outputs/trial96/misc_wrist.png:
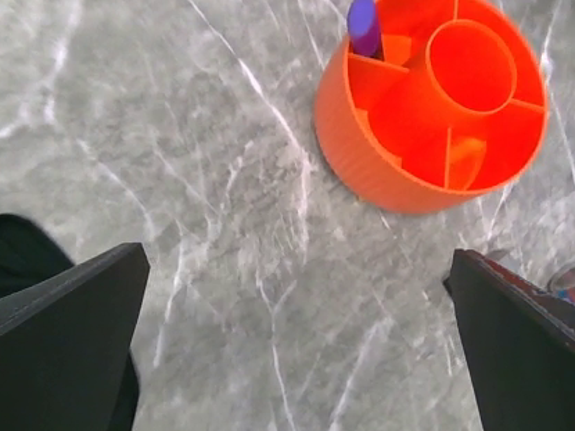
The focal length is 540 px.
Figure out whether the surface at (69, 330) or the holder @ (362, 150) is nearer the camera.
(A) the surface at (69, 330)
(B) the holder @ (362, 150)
A
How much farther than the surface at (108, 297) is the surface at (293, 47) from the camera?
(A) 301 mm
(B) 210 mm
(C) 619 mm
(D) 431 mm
A
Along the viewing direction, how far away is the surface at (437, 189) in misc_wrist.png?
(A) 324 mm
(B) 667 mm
A
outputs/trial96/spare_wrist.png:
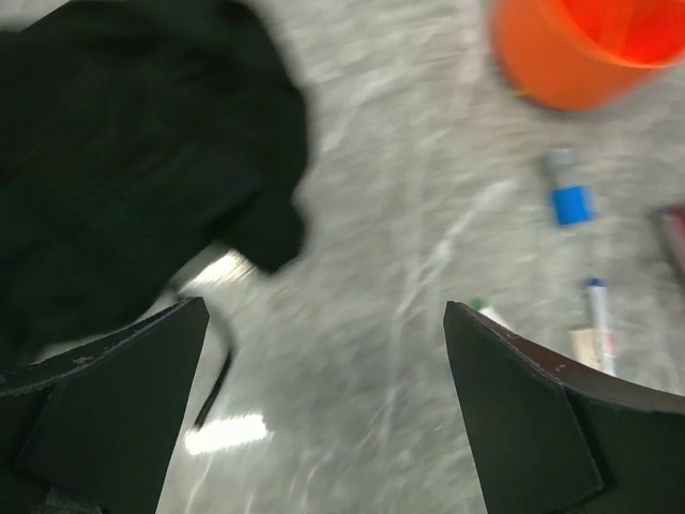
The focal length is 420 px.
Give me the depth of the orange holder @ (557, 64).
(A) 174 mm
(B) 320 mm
B
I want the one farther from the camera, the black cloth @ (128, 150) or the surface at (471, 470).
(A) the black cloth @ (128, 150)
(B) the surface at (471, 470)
B
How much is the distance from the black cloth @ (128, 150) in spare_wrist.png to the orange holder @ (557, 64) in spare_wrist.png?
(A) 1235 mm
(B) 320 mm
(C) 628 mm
B
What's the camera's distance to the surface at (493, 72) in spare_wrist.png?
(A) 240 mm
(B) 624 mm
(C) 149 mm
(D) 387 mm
D
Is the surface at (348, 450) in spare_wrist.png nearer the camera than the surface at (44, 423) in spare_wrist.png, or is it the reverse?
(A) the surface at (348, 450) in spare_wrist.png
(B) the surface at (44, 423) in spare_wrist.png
B
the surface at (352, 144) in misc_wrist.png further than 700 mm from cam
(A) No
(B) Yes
A
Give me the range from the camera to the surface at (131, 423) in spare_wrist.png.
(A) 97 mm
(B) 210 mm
A
